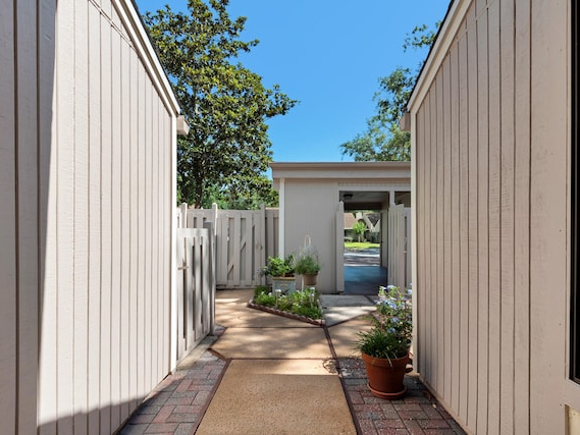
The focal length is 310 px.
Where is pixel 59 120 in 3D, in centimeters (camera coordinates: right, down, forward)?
(-108, -45, 150)

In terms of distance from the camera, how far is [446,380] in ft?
7.49

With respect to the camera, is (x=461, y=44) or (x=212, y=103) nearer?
(x=461, y=44)

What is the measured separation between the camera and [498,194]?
170 centimetres

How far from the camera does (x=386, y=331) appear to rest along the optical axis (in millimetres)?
2844

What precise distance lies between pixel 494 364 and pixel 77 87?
8.77 ft

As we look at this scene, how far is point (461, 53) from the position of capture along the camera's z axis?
6.99 ft

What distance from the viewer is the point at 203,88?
481 inches

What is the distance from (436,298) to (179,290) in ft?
8.03

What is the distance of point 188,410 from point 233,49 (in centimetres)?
1354

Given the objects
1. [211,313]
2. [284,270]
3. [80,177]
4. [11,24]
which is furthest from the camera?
[284,270]

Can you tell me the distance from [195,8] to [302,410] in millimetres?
13998

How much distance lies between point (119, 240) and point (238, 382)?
1.58 meters

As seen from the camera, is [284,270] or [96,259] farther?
[284,270]

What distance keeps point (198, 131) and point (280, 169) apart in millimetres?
7282

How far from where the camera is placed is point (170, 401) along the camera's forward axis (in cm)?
244

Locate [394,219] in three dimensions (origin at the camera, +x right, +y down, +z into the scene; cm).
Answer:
(198, 4, 587)

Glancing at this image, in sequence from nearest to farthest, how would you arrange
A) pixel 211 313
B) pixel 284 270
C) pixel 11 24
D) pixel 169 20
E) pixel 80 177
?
pixel 11 24 → pixel 80 177 → pixel 211 313 → pixel 284 270 → pixel 169 20

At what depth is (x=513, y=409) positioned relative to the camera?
1.53 m

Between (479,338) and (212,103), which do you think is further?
(212,103)

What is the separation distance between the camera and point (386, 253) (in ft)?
32.3

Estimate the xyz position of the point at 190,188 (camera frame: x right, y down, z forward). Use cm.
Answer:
(-419, -120, 1332)

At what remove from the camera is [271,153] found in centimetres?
1432
